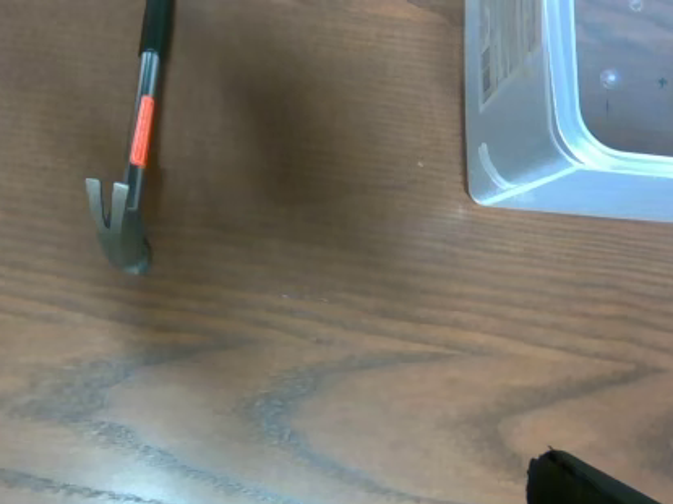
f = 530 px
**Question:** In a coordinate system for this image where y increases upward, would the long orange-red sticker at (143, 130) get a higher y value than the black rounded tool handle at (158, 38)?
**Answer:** no

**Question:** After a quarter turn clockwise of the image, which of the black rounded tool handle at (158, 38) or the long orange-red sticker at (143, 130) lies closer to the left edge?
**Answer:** the long orange-red sticker

